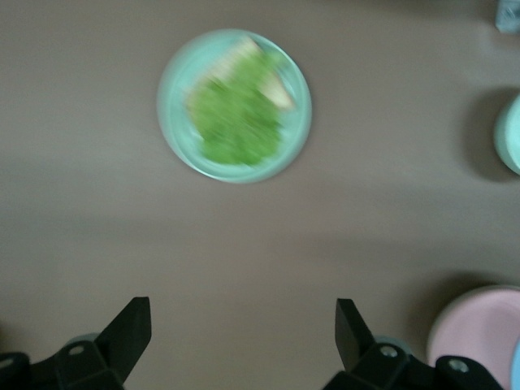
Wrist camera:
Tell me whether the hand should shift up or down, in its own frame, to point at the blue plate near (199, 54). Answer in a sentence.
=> In the gripper frame, the vertical direction toward the blue plate near (199, 54) is up.
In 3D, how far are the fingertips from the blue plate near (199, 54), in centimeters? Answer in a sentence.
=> The gap between the jaw tips and the blue plate near (199, 54) is about 38.8 cm.
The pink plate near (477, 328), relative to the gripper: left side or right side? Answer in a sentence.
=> Relative to the end effector, the pink plate near (477, 328) falls on the right.
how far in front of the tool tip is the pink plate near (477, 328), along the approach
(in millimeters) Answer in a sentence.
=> Counting only the direction the gripper points, the pink plate near (477, 328) is ahead of the jaw tips by 266 mm.
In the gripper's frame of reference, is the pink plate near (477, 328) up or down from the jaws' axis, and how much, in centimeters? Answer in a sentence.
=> In the gripper's own frame, the vertical correction needed to align with the pink plate near (477, 328) is 14.6 cm down.
